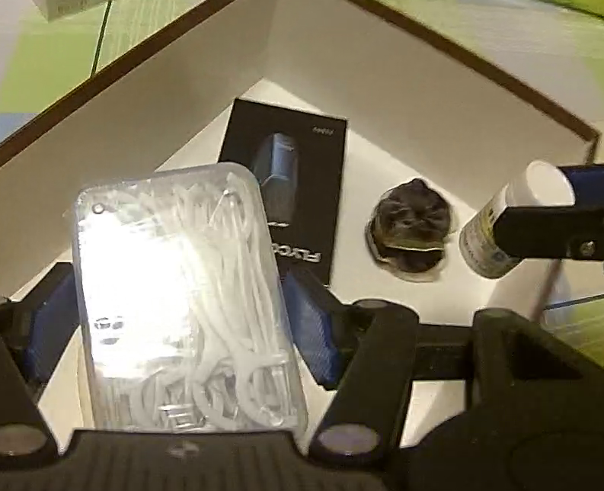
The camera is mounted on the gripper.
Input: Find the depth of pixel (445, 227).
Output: 37.1cm
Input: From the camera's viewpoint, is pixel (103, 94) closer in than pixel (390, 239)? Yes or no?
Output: yes
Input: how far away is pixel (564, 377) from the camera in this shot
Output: 8.4cm
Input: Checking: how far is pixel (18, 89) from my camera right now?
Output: 39.3cm
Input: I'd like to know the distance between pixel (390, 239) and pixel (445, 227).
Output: 4.2cm
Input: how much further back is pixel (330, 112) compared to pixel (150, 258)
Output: 28.7cm
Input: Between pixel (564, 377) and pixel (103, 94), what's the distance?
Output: 26.5cm
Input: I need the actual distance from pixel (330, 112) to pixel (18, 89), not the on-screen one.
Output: 24.7cm
